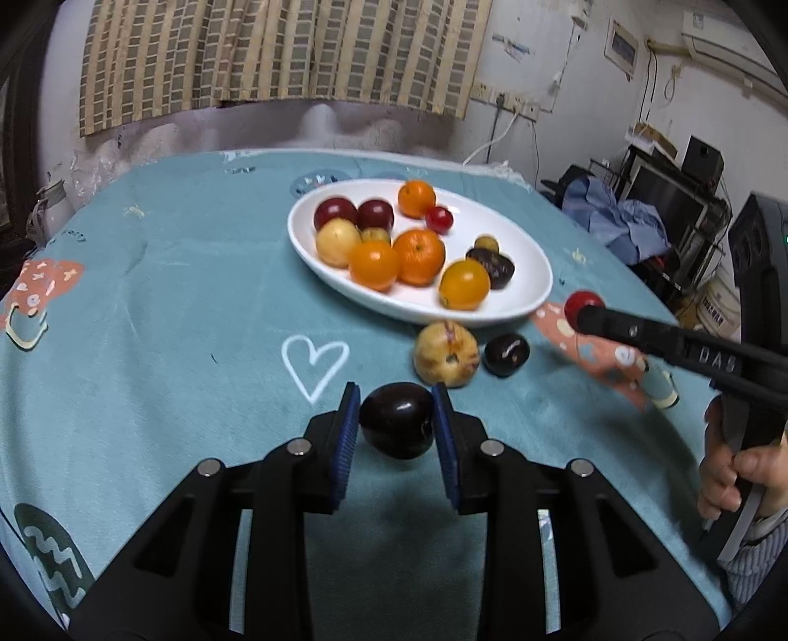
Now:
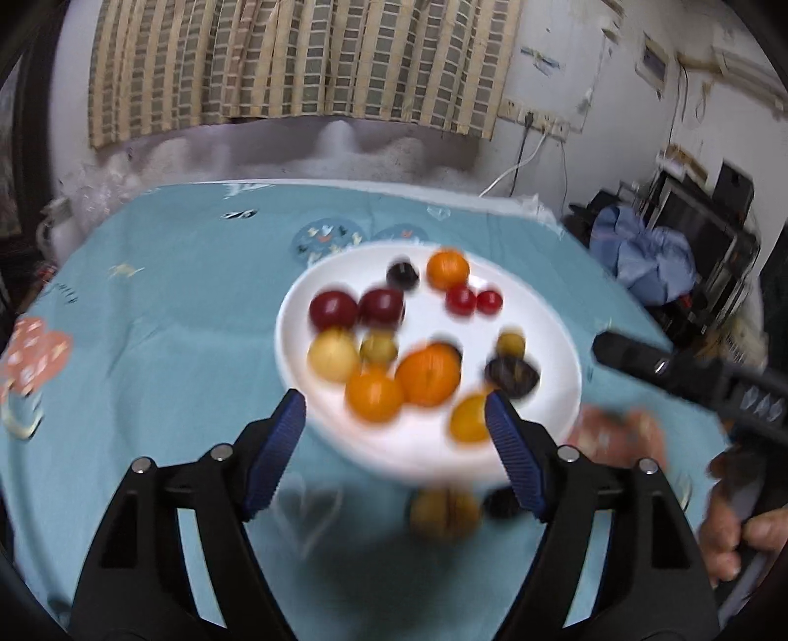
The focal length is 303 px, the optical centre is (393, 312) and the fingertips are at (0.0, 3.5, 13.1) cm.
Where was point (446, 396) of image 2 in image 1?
[434, 273]
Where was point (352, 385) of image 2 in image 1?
[356, 256]
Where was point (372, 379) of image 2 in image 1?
[372, 249]
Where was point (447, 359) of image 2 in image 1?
[433, 239]
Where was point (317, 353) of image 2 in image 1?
[325, 234]
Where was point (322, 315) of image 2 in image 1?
[327, 214]
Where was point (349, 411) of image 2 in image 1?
[354, 280]
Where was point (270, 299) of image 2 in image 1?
[275, 221]
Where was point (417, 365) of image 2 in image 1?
[409, 239]
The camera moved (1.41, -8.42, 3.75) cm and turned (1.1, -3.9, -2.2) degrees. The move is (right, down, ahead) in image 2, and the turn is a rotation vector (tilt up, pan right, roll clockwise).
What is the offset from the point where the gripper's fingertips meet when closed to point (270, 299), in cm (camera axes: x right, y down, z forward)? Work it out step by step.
Match in image 1: (275, 221)
Lens distortion: too large to triangulate
Depth: about 26.9 cm
Right of the camera: about -11.6 cm
Down from the camera: about -1.2 cm
From the fingertips = (right, down, depth) - fingertips = (-11.6, -1.2, 26.9) - (0.0, 3.5, 13.1) = (-11.6, -4.7, 13.8) cm
Would closing now pinch that exact spot? no
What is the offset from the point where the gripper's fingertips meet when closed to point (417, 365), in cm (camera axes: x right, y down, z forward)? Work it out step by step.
Match in image 1: (409, 239)
Lens distortion: small
Without the rotation = (409, 239) rotated by (-1.1, 3.9, 2.2) degrees = (432, 246)
Parallax in y = 246 - 365 = -119 px
Pixels from centre = 246 - 312 = -66 px
Depth = (focal length * move down - pixels from centre * move ahead) / parallax = (303 * (-8.42) - (-66) * 3.75) / (-119) = (-2551.26 - (-247.5)) / (-119) = -2303.76 / (-119) = 19.4 cm
Right of the camera = (x - centre x) * depth / focal length = (417 - 393) * 19.4 / 303 = 1.5 cm
Down from the camera = (y - centre y) * depth / focal length = (365 - 312) * 19.4 / 303 = 3.4 cm
From the fingertips = (right, down, depth) - fingertips = (1.5, 3.4, 19.4) - (0.0, 3.5, 13.1) = (1.5, -0.1, 6.3) cm
Would closing now pinch that exact spot? no
